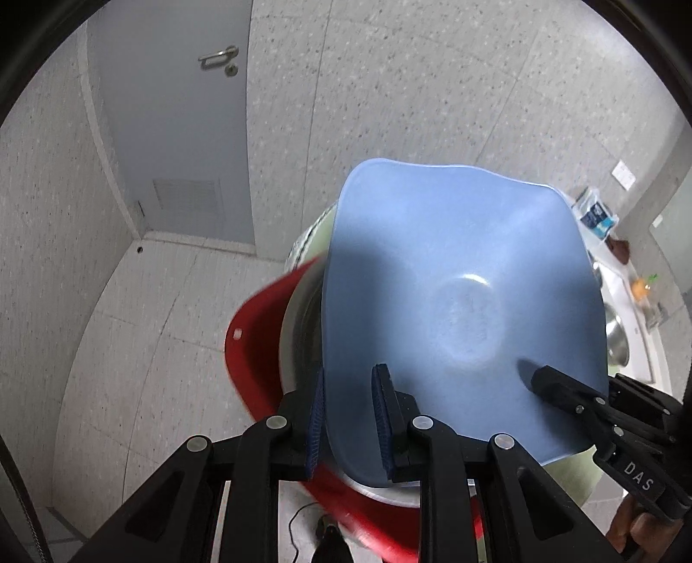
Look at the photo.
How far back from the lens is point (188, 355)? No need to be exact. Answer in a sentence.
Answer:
Along the camera's viewing axis, point (188, 355) is 107 centimetres out.
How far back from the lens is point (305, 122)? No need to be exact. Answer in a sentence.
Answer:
Along the camera's viewing axis, point (305, 122) is 70 centimetres out.
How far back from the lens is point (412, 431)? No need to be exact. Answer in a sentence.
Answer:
Along the camera's viewing axis, point (412, 431) is 7 centimetres out.
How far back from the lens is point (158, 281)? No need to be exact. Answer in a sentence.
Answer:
Along the camera's viewing axis, point (158, 281) is 124 centimetres out.
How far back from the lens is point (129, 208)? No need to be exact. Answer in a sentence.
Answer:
Along the camera's viewing axis, point (129, 208) is 109 centimetres out.
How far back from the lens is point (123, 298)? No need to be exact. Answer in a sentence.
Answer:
Along the camera's viewing axis, point (123, 298) is 115 centimetres out.
